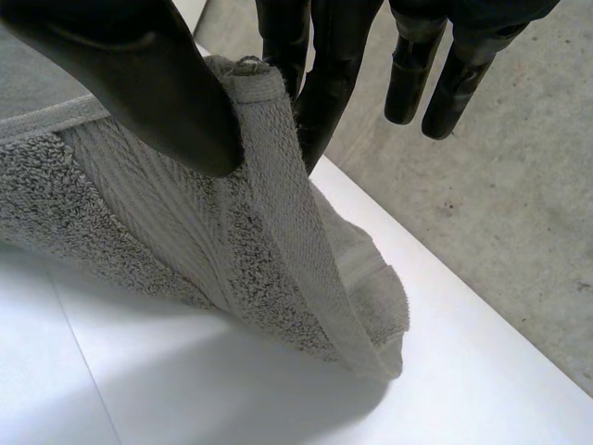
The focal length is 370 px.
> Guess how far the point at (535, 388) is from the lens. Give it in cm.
About 41.1 cm.
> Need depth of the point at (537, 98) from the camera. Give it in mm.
About 513 mm.
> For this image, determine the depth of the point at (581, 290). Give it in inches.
About 19.3 in.
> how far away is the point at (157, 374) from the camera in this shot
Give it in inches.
About 7.2 in.
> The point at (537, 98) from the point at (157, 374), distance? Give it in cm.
About 58.6 cm.
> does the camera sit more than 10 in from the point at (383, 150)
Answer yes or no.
Yes.
